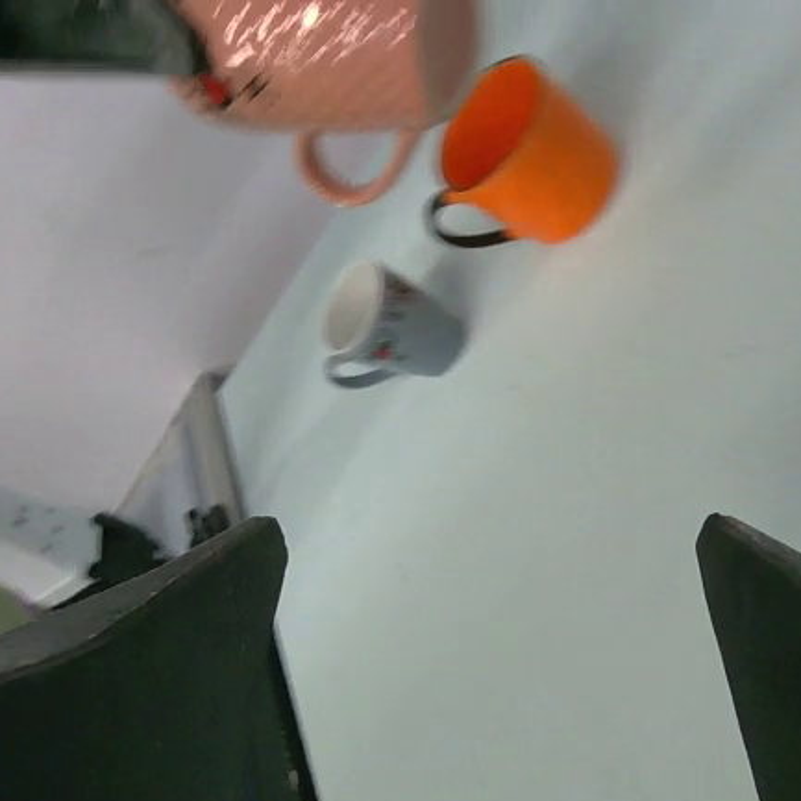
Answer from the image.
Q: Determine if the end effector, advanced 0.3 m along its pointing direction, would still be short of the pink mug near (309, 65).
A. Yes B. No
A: B. No
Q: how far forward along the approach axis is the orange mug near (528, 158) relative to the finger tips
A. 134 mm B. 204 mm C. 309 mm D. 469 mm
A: C. 309 mm
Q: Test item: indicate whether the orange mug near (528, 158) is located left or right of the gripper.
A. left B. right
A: B. right
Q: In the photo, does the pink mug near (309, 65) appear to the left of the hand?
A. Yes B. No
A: A. Yes
